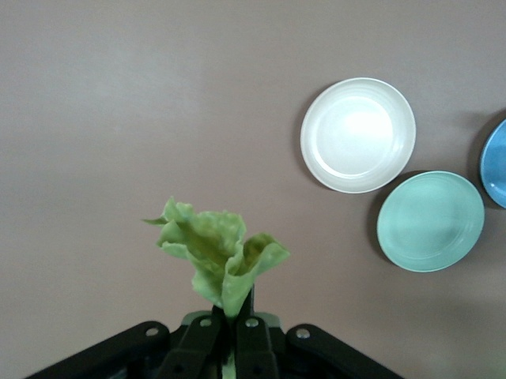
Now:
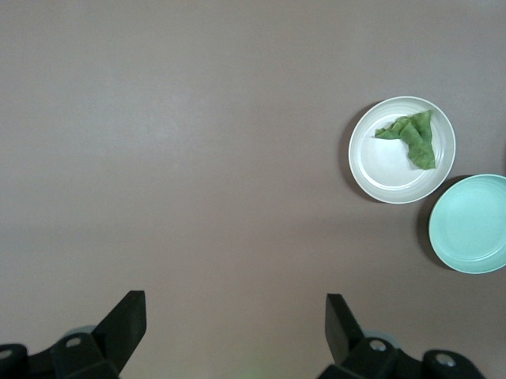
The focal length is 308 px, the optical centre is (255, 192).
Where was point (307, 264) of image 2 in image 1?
hidden
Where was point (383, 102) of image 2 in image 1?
[344, 81]
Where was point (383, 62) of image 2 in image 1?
[349, 38]
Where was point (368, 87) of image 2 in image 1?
[331, 63]
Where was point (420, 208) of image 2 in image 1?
[372, 200]
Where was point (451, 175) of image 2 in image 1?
[408, 168]
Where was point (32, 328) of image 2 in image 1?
out of view
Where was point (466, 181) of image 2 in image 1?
[421, 177]
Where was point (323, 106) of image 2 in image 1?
[281, 79]
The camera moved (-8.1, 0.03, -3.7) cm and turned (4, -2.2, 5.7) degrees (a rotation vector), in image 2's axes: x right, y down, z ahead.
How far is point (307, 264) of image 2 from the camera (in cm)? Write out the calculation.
In image 1: hidden, so can't triangulate
Depth ≈ 62.7 cm
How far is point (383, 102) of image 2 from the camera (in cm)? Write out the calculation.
In image 1: (344, 81)
Lens distortion: small
Corrected for the turn = (344, 81) rotated by (-4, 2.2, -5.7) degrees = (344, 95)
Shift in x = 344 - 383 = -39 px
Pixels from centre = 344 - 255 = 89 px
Depth = (focal length * move right - pixels from centre * move ahead) / shift = (308 * (-8.1) - 89 * (-3.7)) / (-39) = (-2494.8 - (-329.3)) / (-39) = -2165.5 / (-39) = 55.5 cm
